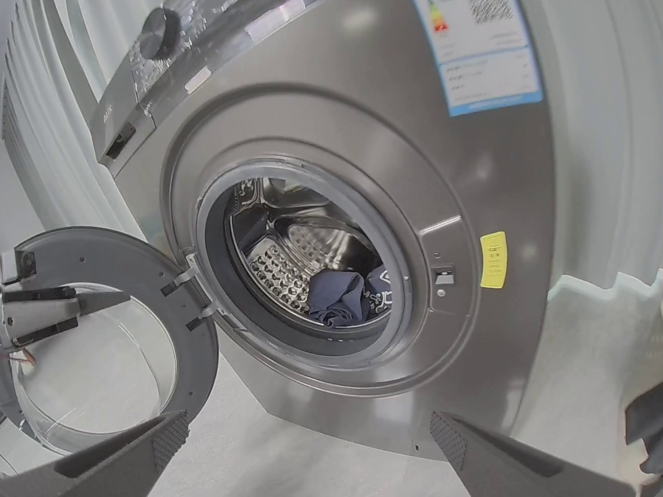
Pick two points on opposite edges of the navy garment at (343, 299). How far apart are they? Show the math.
Actual span ≈ 12.2 cm
Endpoints: (308, 295), (368, 302)
Span in pixels = √((368 − 308)² + (302 − 295)²) = 60 px
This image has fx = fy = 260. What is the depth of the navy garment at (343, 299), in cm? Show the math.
Distance = focal length × actual span / span in pixels = 260 × 12.2 / 60 = 52.9 cm
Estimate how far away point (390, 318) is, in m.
0.296
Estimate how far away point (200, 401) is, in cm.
48.5
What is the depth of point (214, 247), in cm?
40.6
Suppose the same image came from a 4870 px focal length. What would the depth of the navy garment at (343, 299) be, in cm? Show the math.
Distance = focal length × actual span / span in pixels = 4870 × 12.2 / 60 = 990.2 cm
